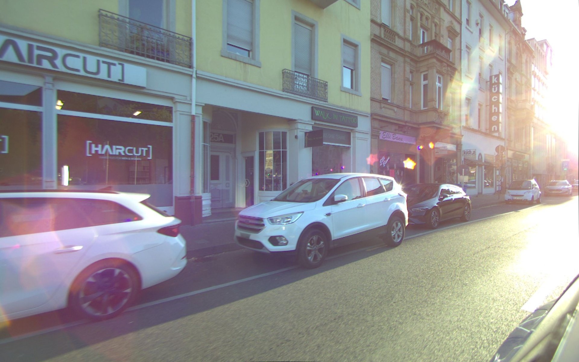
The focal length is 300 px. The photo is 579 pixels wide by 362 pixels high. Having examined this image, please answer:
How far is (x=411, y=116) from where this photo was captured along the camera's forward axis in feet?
56.9

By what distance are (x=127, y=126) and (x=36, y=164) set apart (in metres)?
3.33

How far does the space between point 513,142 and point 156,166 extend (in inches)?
1363

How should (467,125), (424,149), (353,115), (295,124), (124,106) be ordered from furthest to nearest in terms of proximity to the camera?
(467,125)
(424,149)
(353,115)
(295,124)
(124,106)

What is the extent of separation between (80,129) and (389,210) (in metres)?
11.5

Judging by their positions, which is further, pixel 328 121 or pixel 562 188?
pixel 562 188

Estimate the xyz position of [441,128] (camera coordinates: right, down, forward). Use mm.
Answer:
(9623, -2940, 18432)

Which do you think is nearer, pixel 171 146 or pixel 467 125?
pixel 171 146

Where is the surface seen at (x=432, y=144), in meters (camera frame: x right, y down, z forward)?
(9.30, -2.04, 18.96)

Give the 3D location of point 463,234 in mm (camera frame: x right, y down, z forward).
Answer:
(4749, 1473, 8012)

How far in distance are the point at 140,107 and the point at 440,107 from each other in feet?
51.5

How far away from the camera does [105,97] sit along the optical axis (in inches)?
345

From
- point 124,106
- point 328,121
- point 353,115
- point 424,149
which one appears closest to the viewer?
point 124,106

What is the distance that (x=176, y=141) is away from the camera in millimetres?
8735

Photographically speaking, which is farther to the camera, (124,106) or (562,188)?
(562,188)

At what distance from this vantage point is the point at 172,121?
8.78 meters

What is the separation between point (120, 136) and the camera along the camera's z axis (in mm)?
12344

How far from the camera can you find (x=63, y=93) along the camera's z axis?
8260 millimetres

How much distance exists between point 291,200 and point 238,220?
1.13m

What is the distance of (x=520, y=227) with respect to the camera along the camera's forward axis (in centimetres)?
916

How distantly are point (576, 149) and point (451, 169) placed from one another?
59.2 m

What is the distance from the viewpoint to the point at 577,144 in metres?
62.2

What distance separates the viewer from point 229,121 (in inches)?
508
